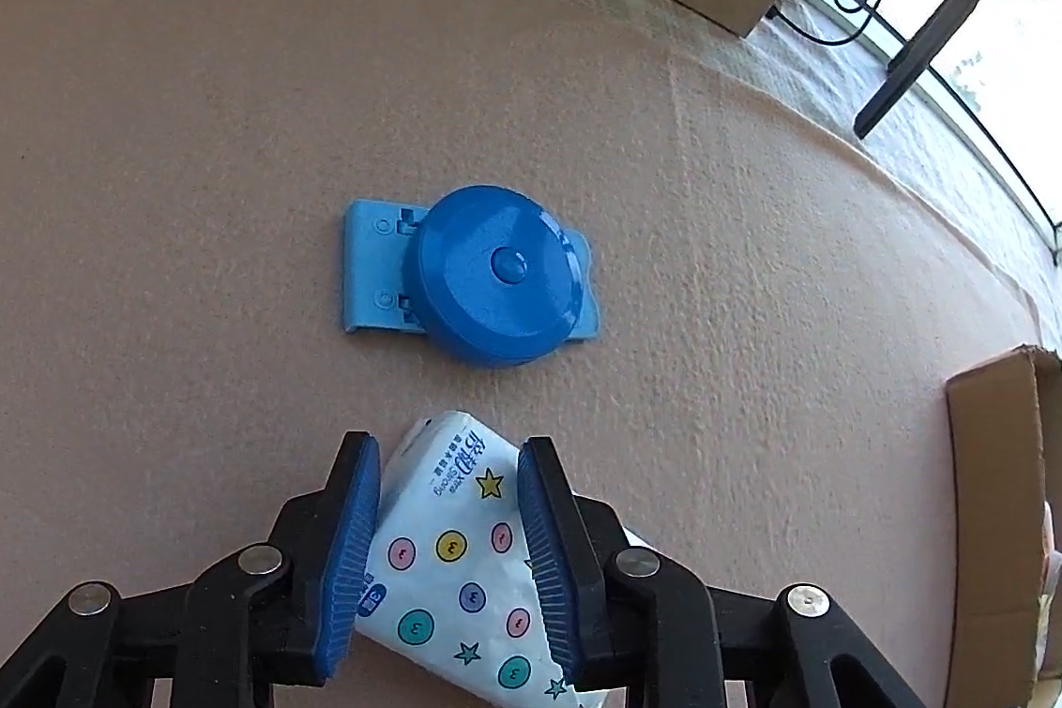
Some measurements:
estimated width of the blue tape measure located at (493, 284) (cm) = 4.7
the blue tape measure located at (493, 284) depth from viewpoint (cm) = 14.7
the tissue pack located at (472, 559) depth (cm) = 11.1
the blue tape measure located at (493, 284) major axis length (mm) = 68
